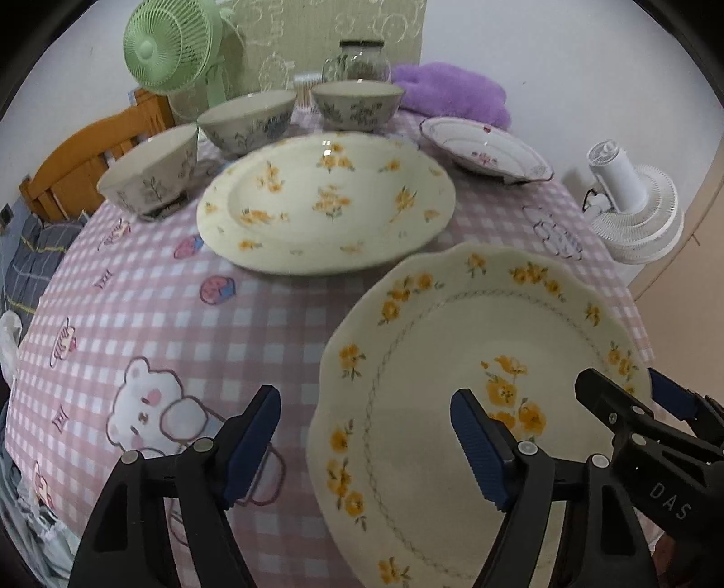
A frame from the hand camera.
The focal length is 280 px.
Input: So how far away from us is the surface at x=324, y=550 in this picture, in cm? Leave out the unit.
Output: 9.9
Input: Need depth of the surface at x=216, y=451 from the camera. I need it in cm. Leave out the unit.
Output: 6.8
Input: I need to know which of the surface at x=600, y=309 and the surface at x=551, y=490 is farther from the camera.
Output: surface at x=600, y=309
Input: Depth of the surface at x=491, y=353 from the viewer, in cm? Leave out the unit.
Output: 14.9
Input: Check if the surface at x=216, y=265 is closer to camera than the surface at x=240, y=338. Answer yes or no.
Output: no
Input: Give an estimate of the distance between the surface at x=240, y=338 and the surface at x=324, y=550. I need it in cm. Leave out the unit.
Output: 12.9
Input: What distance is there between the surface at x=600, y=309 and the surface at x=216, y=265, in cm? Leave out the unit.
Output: 28.2
